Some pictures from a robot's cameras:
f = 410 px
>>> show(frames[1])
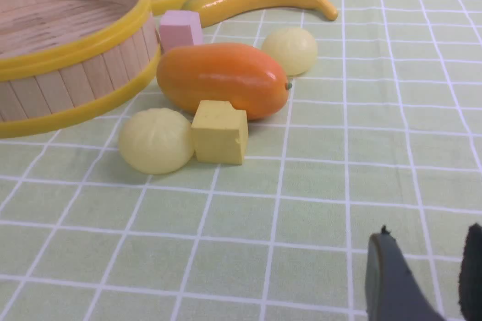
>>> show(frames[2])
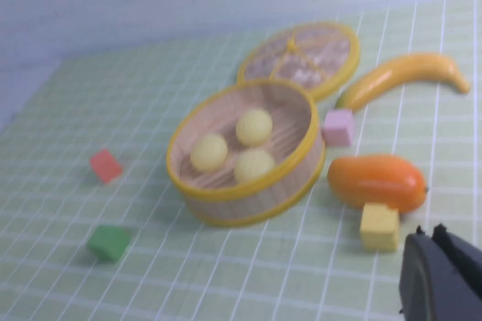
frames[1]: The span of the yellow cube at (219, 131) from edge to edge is 4.3 cm.
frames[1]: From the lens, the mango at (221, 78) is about 31.1 cm away.
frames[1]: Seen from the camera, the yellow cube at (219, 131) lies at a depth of 28.7 cm.
